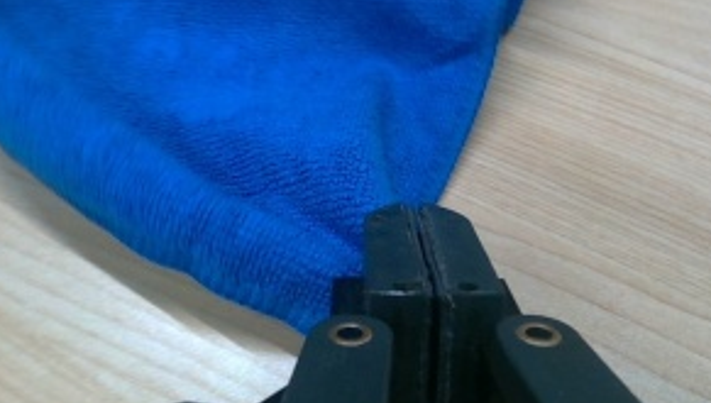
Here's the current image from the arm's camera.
**Estimate how far from the lens the spot at [612, 225] is. Use centimeters. Roughly is fine.**
14 cm

**Taking depth into account, what's the distance between the spot at [267, 328] and the spot at [492, 106]? Use centimeters. Roughly is fine.**
10 cm

**How far is the spot at [384, 140] from me, looking through this camera? Use centimeters. Roughly is fine.**
15 cm

**What's the z-distance of the spot at [492, 106] from the camera? Use centimeters. Roughly is fine.**
17 cm

